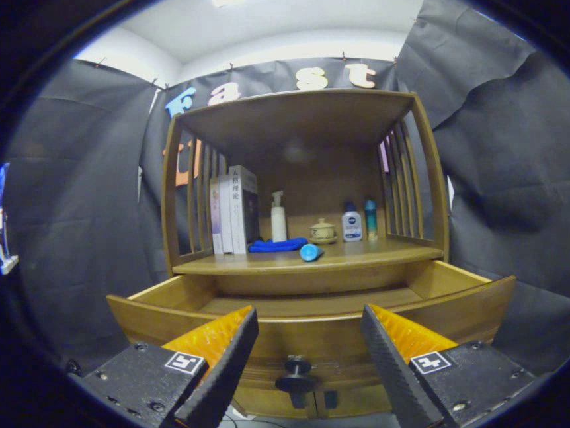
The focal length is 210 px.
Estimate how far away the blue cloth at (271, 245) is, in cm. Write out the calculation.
Actual size ~ 16.0 cm
Edges: (248, 248), (306, 243)
Size in pixels = sqrt((306 - 248)**2 + (248 - 243)**2) = 58 px
Depth = focal length * actual size / size in pixels = 210 * 16.0 / 58 = 57.9 cm
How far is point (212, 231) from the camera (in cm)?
55.0
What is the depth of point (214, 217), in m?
0.55
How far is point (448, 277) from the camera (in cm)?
28.2
